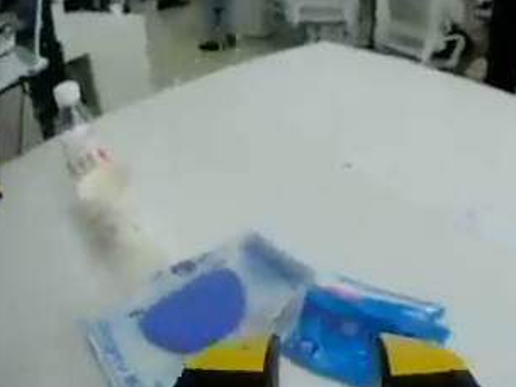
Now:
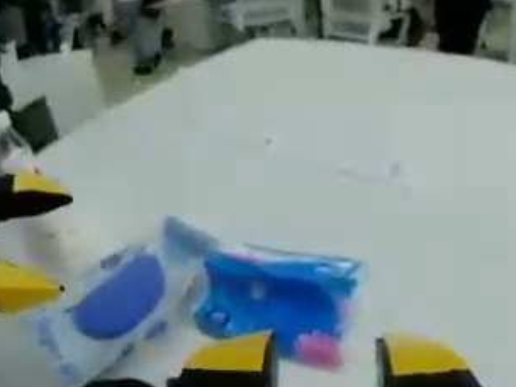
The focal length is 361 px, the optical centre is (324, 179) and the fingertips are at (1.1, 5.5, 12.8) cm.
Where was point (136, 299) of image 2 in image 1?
[214, 314]
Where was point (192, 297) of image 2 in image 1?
[282, 324]
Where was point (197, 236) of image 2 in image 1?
[286, 261]
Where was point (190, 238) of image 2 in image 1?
[279, 262]
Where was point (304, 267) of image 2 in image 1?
[391, 307]
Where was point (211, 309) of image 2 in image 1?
[300, 338]
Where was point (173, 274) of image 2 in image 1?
[258, 294]
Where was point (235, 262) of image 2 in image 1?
[334, 298]
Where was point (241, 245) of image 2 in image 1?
[332, 276]
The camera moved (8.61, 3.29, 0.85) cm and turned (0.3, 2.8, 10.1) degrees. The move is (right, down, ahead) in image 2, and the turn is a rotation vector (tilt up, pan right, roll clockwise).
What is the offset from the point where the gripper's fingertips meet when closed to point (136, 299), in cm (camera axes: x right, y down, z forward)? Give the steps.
Same point in image 1: (214, 314)
Lens distortion: too large to triangulate
Depth ≈ 29.4 cm
Right of the camera ≈ -17.8 cm
Down from the camera ≈ 11.3 cm
Offset = (right, down, depth) - fingertips = (-17.8, 11.3, 29.4) - (1.1, 5.5, 12.8) = (-18.9, 5.8, 16.6) cm
Between the fingers? no
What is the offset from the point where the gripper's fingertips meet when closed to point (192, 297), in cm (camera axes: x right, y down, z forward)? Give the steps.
Same point in image 1: (282, 324)
Lens distortion: too large to triangulate
Depth ≈ 29.8 cm
Right of the camera ≈ -12.0 cm
Down from the camera ≈ 10.7 cm
Offset = (right, down, depth) - fingertips = (-12.0, 10.7, 29.8) - (1.1, 5.5, 12.8) = (-13.1, 5.2, 17.0) cm
Between the fingers? no
